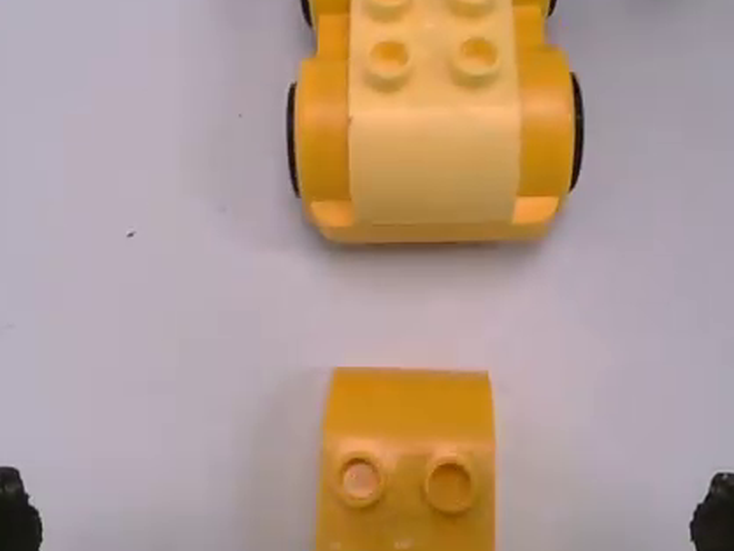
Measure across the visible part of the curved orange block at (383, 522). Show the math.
Real size ≈ 3.0 cm
Opposite edges: (316, 522), (494, 522)
Size in the image = 494 − 316 = 178 px
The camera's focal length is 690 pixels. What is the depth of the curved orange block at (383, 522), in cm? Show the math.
Distance from the camera = focal length × real size / size in the image = 690 × 3.0 / 178 = 11.6 cm
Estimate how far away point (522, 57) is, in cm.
13.6
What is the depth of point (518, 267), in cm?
15.5
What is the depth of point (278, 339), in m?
0.154
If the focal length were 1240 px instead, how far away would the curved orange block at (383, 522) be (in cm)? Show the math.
Distance from the camera = focal length × real size / size in the image = 1240 × 3.0 / 178 = 20.9 cm
